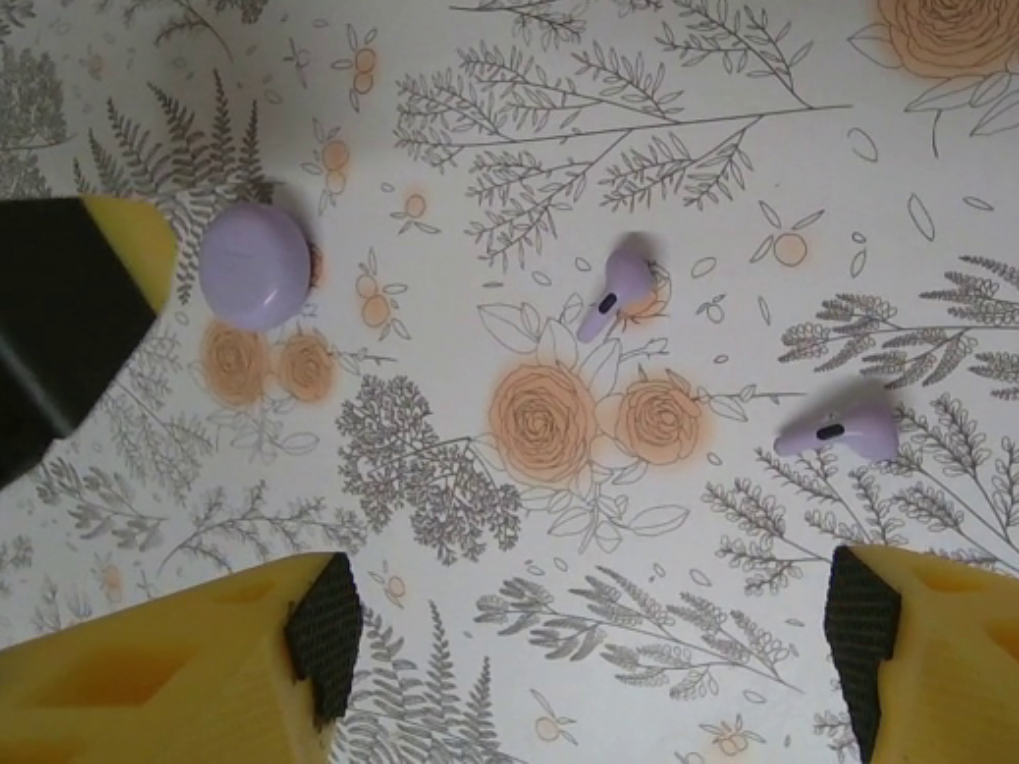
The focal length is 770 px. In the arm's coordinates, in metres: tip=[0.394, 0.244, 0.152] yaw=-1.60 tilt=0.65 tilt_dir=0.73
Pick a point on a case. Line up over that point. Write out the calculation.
Case: pixel (254, 266)
Where the gripper would land: (814, 421)
Offset right in the picture: about -0.196 m
Offset up in the picture: about 0.050 m
Picture right, in the arm's axes = (cos(yaw), sin(yaw)) = (cos(-1.60), sin(-1.60)) = (-0.029, -1.000)
Picture up, in the arm's axes = (-sin(yaw), cos(yaw)) = (1.000, -0.029)
Move = offset right * picture right + offset up * picture up = -0.196 * (-0.029, -1.000) + 0.050 * (1.000, -0.029) = (0.056, 0.195) m
Target = tip + move = (0.394, 0.244) + (0.056, 0.195) = (0.450, 0.439) m
Distance to move = sqrt(0.056^2 + 0.195^2) = 0.203 m
Lined up before moving (within 0.02 m)? 0.203 >= 0.02, so no
